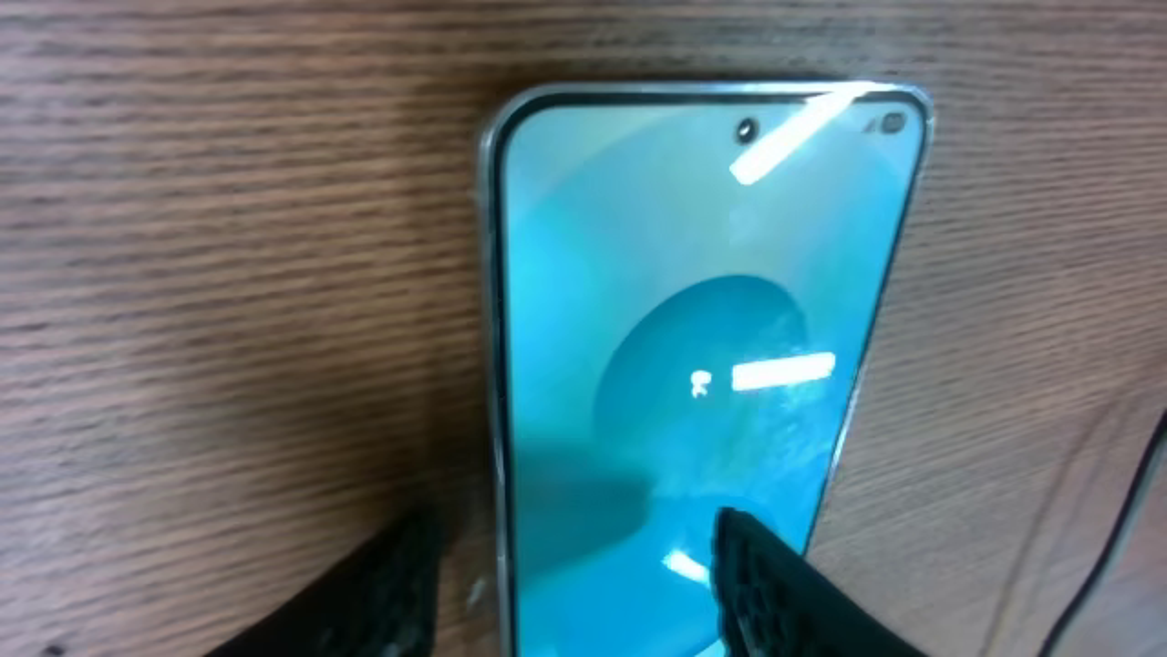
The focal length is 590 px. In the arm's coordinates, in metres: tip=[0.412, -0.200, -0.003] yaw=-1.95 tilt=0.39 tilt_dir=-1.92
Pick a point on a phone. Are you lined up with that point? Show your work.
Phone: pixel (695, 203)
Where the gripper would land: (568, 520)
Gap right in the image ≈ 0.017 m
Gap up in the image ≈ 0.052 m
Image right, in the arm's axes = (cos(yaw), sin(yaw)) = (cos(-1.95), sin(-1.95)) = (-0.370, -0.929)
Image up, in the arm's axes = (-sin(yaw), cos(yaw)) = (0.929, -0.370)
Move = gap right · image right + gap up · image up = 0.017 · (-0.370, -0.929) + 0.052 · (0.929, -0.370) = (0.042, -0.035) m
Target = tip + move = (0.412, -0.200) + (0.042, -0.035) = (0.454, -0.235) m
Length of the move = √(0.042² + (-0.035)²) = 0.055 m
Lined up (within 0.02 m)? 0.055 ≥ 0.02, so no
